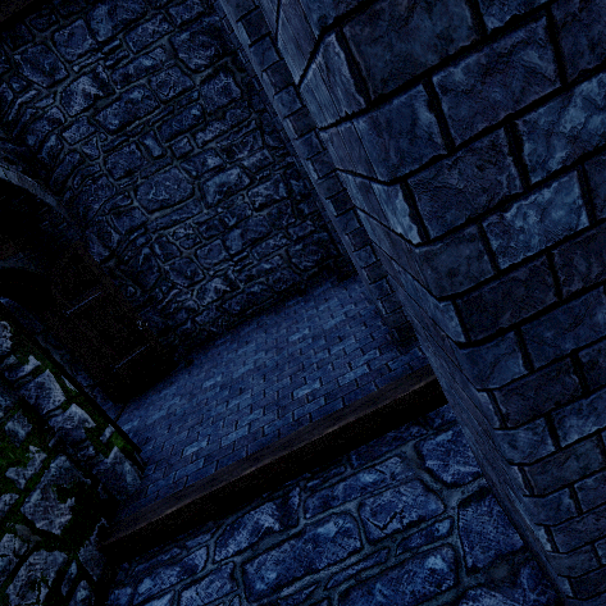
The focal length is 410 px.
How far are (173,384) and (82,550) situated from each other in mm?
3196

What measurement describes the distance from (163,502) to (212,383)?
2.22 m

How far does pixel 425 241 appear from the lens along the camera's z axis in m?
1.14

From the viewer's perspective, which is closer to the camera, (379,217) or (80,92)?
(379,217)

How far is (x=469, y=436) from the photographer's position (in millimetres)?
2287

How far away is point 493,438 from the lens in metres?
1.52

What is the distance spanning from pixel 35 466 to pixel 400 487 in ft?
11.1

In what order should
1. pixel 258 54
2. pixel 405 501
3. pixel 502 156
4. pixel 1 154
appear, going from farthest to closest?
pixel 1 154, pixel 258 54, pixel 405 501, pixel 502 156

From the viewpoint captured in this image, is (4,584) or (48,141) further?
(48,141)

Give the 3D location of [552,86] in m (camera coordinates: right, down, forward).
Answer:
(0.61, -0.53, 1.01)

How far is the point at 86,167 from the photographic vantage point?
22.1ft

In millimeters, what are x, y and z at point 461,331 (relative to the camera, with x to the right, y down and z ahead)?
(495, 90, 1248)

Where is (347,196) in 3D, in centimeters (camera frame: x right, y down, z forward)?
(42, -96, 379)

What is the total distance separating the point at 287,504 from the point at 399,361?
5.76 ft

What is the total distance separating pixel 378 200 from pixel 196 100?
6.14 m

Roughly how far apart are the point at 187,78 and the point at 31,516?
5984mm

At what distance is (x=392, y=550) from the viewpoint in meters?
2.79

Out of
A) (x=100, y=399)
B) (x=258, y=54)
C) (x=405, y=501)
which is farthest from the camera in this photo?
(x=100, y=399)

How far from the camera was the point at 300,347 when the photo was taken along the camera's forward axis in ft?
18.5

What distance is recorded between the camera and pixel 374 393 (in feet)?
12.6

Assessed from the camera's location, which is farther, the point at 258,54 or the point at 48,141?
the point at 48,141

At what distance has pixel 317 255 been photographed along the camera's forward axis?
7.47m

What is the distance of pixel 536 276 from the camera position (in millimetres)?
1179
